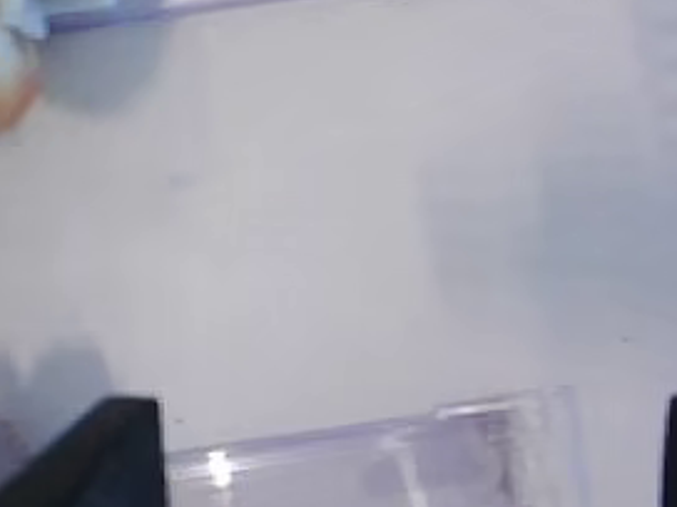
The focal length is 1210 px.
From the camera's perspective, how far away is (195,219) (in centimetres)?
32.7

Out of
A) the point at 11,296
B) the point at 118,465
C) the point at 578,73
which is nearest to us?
the point at 118,465

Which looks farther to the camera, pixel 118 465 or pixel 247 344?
pixel 247 344

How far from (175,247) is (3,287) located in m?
0.048

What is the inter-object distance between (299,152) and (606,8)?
3.48 inches

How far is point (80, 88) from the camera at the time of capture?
1.076 ft

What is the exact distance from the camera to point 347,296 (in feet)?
1.063

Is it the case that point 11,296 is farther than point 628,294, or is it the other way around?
point 11,296

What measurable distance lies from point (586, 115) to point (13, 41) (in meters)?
0.143

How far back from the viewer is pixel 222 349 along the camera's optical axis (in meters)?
0.329

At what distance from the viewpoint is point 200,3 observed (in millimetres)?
322

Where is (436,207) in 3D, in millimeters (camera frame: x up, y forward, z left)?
(12, 319, -26)

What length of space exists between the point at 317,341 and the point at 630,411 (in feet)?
0.279

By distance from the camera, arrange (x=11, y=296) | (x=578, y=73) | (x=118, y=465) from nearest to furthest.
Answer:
(x=118, y=465) < (x=578, y=73) < (x=11, y=296)

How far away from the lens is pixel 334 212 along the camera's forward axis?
323 mm

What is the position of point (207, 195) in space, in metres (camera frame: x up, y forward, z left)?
(0.016, 0.326, 0.035)

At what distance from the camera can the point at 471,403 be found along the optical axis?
0.323m

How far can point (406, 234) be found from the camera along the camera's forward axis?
12.63 inches

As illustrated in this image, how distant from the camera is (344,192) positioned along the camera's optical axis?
0.322m

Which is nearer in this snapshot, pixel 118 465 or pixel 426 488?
pixel 118 465

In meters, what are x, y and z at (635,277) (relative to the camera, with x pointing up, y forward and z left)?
(-0.006, 0.314, -0.078)

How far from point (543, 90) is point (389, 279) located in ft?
0.211

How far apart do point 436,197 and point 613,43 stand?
0.200ft
